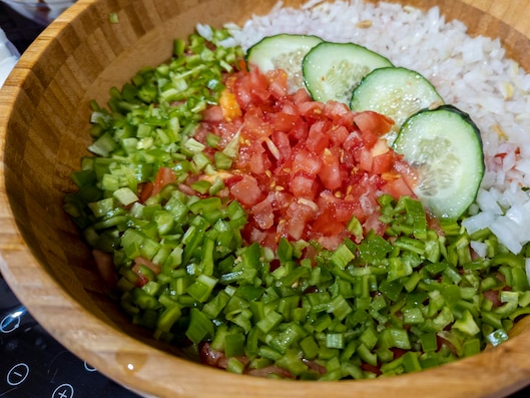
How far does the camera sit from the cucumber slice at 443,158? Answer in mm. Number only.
326
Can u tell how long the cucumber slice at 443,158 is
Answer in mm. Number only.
49
